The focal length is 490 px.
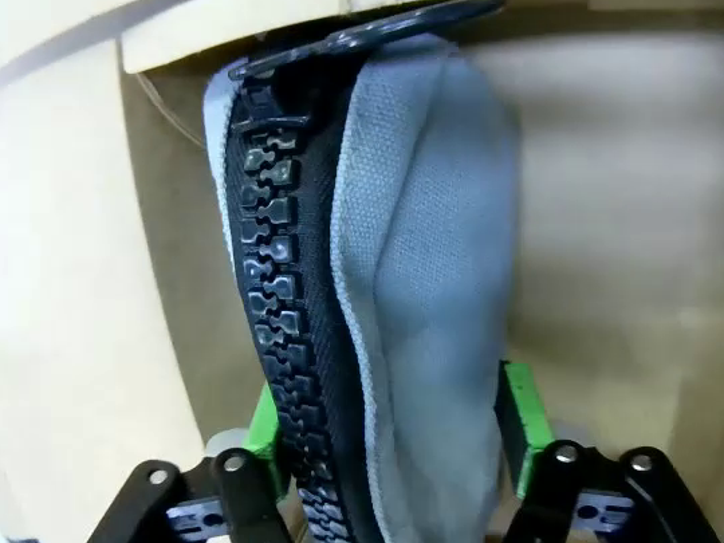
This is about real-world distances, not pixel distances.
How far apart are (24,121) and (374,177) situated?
0.416 ft

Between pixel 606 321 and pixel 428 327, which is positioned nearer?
pixel 428 327

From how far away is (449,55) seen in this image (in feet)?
0.348

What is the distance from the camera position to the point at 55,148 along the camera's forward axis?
5.23 inches

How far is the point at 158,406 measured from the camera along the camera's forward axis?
0.149m

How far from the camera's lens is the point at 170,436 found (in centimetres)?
15.2

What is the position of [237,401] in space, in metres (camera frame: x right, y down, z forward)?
(-0.044, 0.046, 0.167)

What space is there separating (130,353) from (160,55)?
0.092m

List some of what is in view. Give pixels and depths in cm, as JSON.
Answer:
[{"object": "grey pencil case", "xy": [413, 271], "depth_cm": 11.8}]

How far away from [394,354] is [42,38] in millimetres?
148

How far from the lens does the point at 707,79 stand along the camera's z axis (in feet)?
0.413

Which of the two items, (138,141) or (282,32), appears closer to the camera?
(282,32)

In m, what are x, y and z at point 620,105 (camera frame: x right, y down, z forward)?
(0.087, -0.056, 0.143)

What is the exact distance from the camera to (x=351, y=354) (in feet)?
0.365

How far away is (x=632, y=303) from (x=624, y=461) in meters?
0.084

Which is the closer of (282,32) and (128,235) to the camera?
(282,32)

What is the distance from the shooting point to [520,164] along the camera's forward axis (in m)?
0.164

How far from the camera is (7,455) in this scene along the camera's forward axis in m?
0.202
